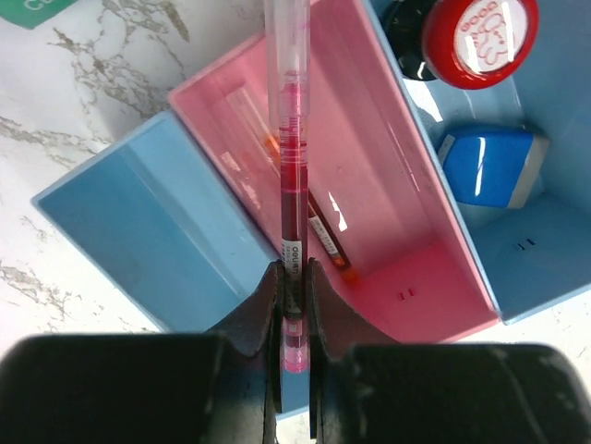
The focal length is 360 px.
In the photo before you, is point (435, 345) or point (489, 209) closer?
point (435, 345)

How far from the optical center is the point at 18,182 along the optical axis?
21.5 cm

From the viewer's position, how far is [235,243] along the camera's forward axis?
23.7 cm

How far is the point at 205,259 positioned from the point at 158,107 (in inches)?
3.87

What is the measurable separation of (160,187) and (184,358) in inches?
7.93

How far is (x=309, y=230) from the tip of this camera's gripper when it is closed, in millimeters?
81

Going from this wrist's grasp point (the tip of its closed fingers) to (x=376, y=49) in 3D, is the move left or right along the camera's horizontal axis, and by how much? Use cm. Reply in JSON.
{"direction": "right", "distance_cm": 2.8}

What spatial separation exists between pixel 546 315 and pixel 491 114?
0.176 metres

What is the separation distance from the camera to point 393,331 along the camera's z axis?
0.663 ft

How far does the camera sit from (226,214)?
0.746 ft

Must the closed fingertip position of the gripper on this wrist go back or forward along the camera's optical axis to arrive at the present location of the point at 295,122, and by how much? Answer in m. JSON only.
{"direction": "back", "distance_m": 0.038}

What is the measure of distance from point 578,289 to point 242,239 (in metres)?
0.184

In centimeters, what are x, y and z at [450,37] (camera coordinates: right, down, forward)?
(4.9, -6.1, 11.8)

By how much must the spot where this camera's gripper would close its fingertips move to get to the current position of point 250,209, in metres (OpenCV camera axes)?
(-0.019, -0.024, 0.001)

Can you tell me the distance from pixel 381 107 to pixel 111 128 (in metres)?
0.151

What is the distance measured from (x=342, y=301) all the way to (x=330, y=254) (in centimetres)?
13.6

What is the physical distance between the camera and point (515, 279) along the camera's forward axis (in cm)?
19.3

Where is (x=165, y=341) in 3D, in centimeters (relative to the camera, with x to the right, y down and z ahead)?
(-1.3, 1.1, 3.4)

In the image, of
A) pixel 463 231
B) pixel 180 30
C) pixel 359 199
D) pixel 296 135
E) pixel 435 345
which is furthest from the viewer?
pixel 359 199

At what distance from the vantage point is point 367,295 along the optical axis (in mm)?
234

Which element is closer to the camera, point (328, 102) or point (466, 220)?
point (328, 102)

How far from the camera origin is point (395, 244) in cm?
23.9

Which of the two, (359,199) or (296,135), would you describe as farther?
(359,199)

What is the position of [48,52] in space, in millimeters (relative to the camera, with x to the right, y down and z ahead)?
(-130, -88, 184)

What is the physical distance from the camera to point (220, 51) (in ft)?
0.614

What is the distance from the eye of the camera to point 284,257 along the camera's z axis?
0.126 metres

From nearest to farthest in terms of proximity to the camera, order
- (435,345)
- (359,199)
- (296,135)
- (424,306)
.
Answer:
1. (435,345)
2. (296,135)
3. (424,306)
4. (359,199)
